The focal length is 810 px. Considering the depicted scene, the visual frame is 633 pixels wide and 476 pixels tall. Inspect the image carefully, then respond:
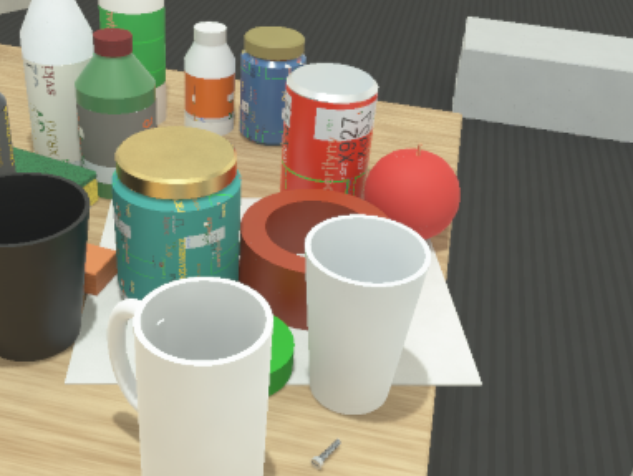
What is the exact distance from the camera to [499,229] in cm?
192.5

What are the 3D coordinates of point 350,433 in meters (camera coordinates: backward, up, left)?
(-0.479, -0.116, -0.020)

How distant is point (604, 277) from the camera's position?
70.51 inches

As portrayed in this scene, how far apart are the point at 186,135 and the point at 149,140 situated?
2.5 centimetres

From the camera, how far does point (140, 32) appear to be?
0.74m

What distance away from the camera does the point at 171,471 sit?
394 mm

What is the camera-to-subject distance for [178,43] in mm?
2782

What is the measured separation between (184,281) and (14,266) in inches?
4.55

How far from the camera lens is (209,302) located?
412mm

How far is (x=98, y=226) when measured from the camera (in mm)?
640

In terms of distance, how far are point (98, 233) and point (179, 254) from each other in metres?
0.15

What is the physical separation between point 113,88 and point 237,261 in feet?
0.58

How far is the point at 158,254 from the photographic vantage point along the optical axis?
0.51 meters

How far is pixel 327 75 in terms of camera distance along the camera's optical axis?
64.7cm

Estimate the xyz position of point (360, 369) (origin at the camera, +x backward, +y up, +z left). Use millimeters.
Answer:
(-463, -75, -25)

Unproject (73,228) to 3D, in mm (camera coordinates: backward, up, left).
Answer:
(-463, 6, 140)
